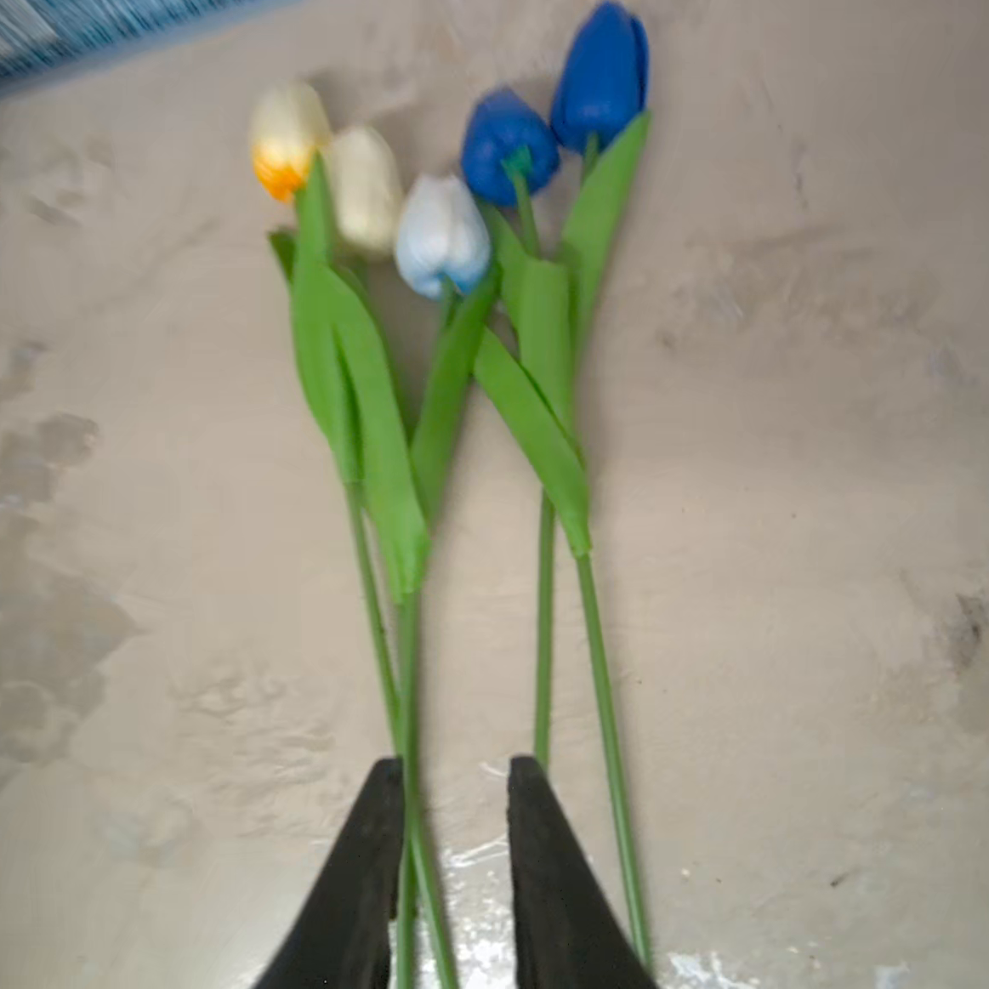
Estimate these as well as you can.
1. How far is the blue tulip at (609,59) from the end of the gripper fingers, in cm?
21.7
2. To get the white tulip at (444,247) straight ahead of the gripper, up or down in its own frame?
up
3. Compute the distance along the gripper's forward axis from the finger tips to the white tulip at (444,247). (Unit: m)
0.153
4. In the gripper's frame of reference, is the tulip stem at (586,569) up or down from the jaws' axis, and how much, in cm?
down: 3.1
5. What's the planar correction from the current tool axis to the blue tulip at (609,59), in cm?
right: 5.6 / up: 11.7
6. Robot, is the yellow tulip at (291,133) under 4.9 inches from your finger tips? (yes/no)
No
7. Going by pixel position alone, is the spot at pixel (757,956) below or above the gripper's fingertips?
Below
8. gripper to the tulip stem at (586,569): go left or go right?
right
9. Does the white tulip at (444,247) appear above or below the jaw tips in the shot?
Above
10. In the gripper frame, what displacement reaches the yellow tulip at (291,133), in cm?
left: 6.1 / up: 9.7 / forward: 19.6
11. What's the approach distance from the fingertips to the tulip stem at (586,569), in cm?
10.2
